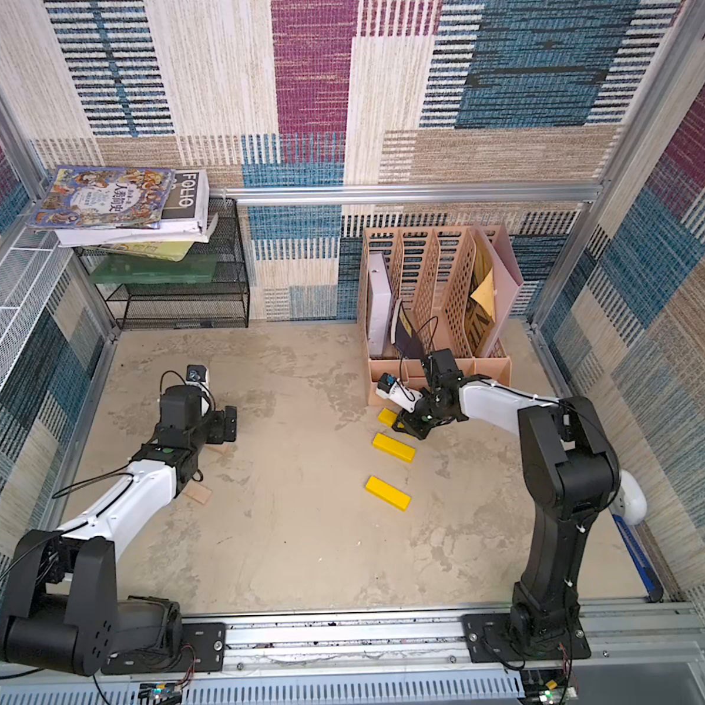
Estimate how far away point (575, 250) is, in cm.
106.8
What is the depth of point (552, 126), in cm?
87.0
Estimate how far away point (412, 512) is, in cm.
90.6
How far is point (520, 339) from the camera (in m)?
1.21
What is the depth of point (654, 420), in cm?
86.2
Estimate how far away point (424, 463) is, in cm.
96.8
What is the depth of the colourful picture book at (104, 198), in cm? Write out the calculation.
True span: about 23.8 cm
Edges: (39, 198), (168, 198)
Span in the image = 168 - 39 = 129 px
Focal length: about 450 px
Depth = focal length * true span / span in the image = 450 * 23.8 / 129 = 83.0 cm
